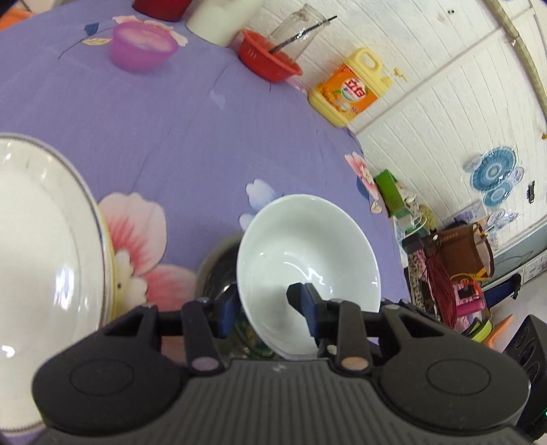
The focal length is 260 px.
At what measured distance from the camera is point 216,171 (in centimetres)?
26.2

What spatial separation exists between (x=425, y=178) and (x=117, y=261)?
3.770 feet

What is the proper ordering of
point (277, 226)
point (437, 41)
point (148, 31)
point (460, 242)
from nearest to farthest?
point (277, 226), point (148, 31), point (437, 41), point (460, 242)

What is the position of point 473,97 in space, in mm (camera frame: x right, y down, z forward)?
(704, -481, 646)

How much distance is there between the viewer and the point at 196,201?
0.740ft

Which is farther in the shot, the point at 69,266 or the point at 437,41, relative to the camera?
the point at 437,41

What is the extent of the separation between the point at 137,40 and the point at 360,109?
0.575 metres

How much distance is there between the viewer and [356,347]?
0.067 metres

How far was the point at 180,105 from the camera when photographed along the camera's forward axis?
0.272 meters

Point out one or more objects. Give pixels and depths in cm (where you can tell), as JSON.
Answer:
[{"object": "glossy white ceramic bowl", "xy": [308, 260], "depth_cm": 19.1}, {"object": "metal bowl", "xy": [218, 270]}]

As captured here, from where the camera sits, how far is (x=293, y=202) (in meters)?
0.166

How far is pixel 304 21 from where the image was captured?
42.0cm

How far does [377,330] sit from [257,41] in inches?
25.94

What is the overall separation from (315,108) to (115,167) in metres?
0.585

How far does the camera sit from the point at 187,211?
0.699ft

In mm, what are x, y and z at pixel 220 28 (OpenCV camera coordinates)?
(-134, -433, 419)

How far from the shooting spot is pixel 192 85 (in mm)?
312

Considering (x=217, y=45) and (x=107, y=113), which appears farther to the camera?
(x=217, y=45)
